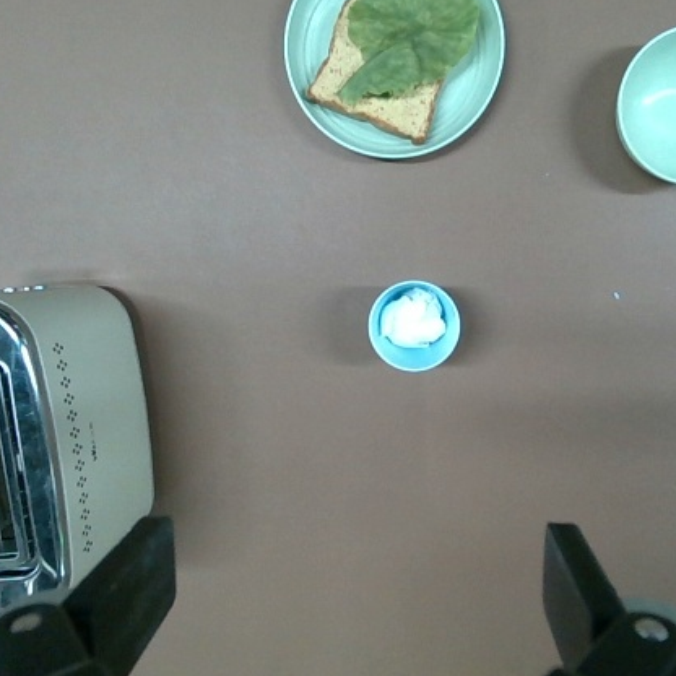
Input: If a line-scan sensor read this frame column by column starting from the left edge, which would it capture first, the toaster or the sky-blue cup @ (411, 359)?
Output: The toaster.
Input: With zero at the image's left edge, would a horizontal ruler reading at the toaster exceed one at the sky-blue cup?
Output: No.
